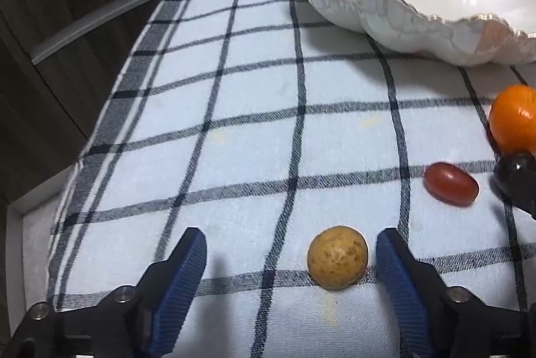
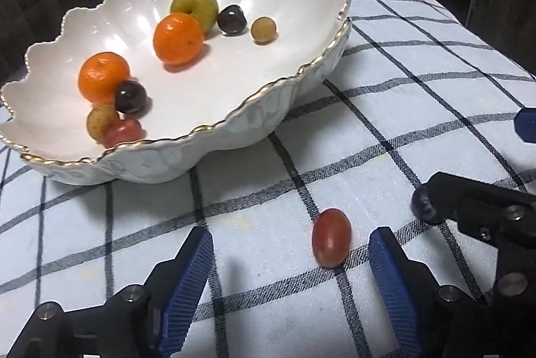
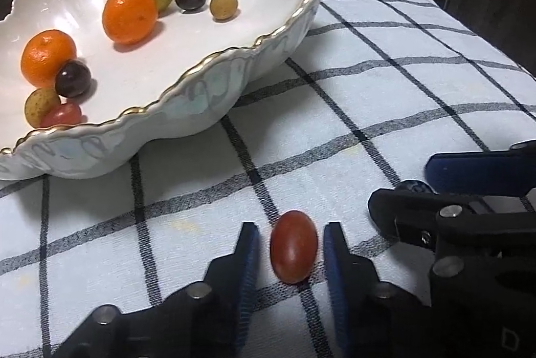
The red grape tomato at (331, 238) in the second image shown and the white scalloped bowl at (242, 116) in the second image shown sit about 2.6 inches from each other.
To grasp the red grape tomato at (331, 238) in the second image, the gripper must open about 0.7 inches.
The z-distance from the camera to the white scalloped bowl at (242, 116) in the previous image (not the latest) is 5.0 inches.
